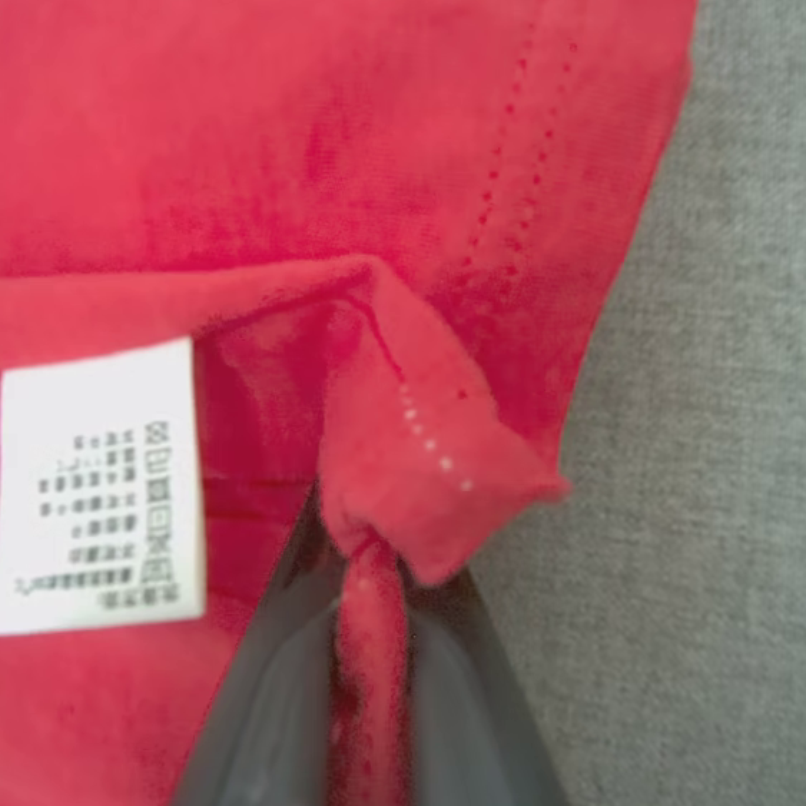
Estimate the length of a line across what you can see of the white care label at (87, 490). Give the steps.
True span ≈ 3.1 cm
Opposite edges: (79, 360), (97, 627)
Span in the image = sqrt((97 - 79)^2 + (627 - 360)^2) = 268 px
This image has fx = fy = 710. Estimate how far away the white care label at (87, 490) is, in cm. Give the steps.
Distance = focal length * true span / span in the image = 710 * 3.1 / 268 = 8.2 cm
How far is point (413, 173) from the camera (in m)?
0.08
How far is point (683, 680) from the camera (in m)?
0.09
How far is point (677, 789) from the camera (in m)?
0.09
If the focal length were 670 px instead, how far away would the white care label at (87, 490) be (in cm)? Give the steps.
Distance = focal length * true span / span in the image = 670 * 3.1 / 268 = 7.8 cm
